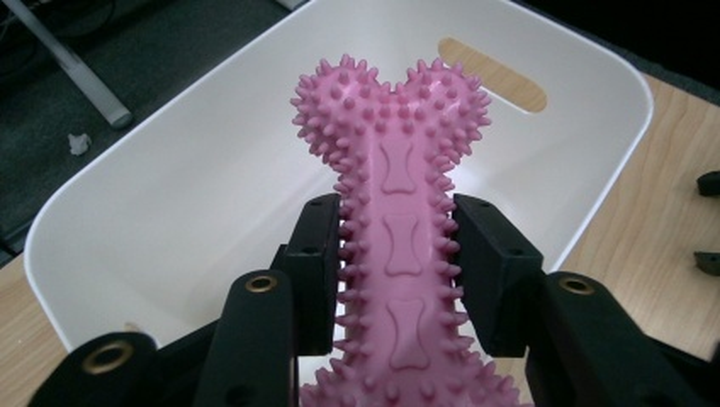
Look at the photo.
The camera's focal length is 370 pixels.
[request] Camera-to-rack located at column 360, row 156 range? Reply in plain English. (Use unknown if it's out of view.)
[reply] unknown
[request] Give a pixel on the white tub, and its distance along the optical axis in inches. (Use unknown if it's out of view.)
[reply] column 160, row 221, 8.6 in
[request] Camera distance of pixel column 118, row 158? Reply in plain English.
[reply] The distance between the camera and pixel column 118, row 158 comes out to 6.9 in.
[request] Point to the spiky pink bone toy, then give the depth in inches. (Use unknown if it's out of view.)
[reply] column 399, row 246, 3.5 in
